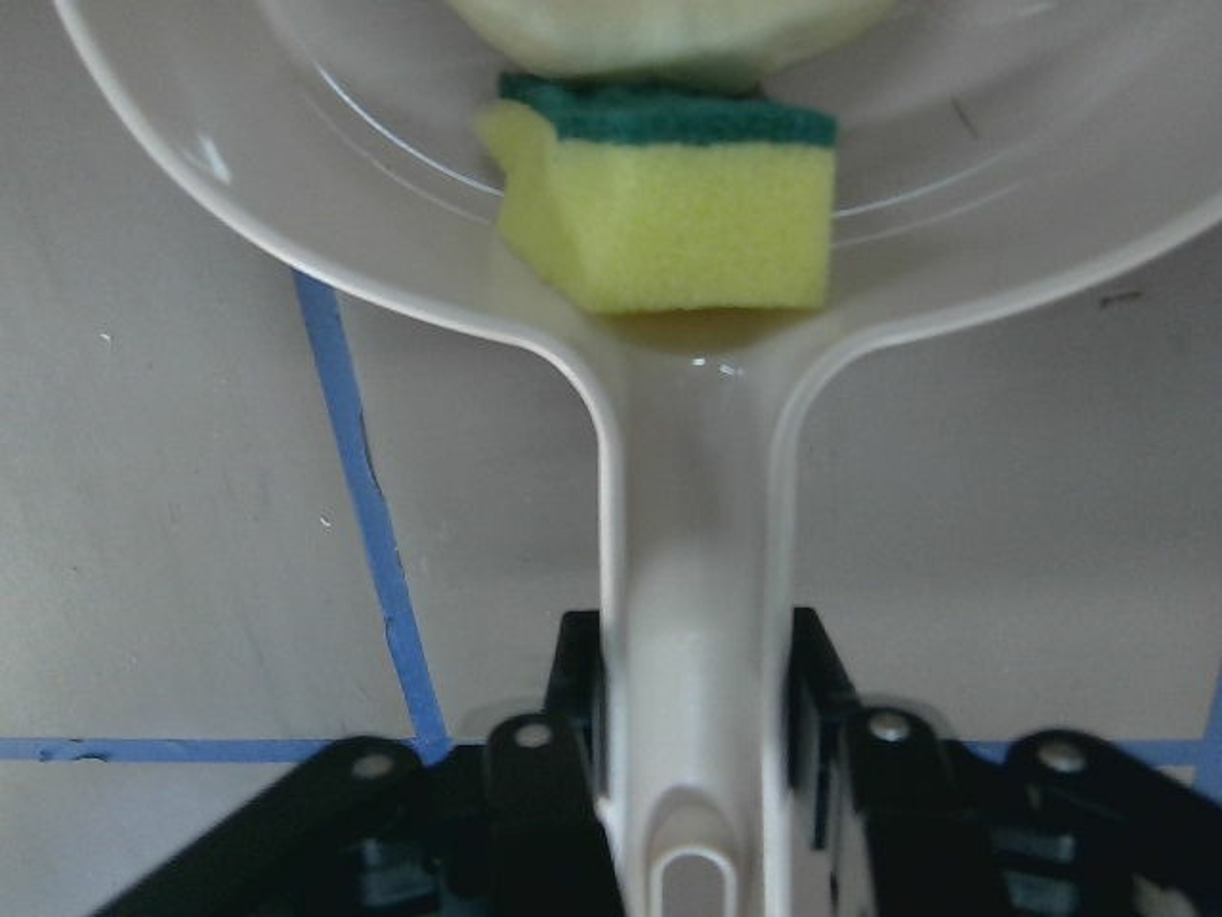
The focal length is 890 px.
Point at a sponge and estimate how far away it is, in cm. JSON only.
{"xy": [655, 199], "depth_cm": 14.3}
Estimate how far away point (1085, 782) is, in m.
0.099
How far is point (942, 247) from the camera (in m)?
0.161
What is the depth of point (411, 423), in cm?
24.3
